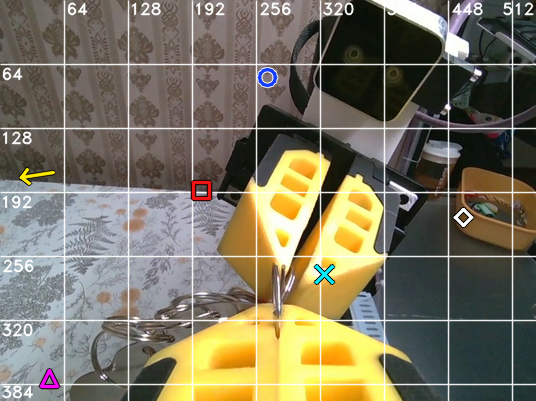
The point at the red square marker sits 84cm from the camera.
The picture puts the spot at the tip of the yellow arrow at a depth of 80cm.
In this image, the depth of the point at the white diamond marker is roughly 71cm.
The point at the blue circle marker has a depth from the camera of 68cm.
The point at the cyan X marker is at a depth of 10cm.
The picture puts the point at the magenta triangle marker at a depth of 39cm.
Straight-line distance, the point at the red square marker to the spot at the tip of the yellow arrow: 45cm.
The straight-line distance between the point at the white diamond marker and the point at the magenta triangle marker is 78cm.
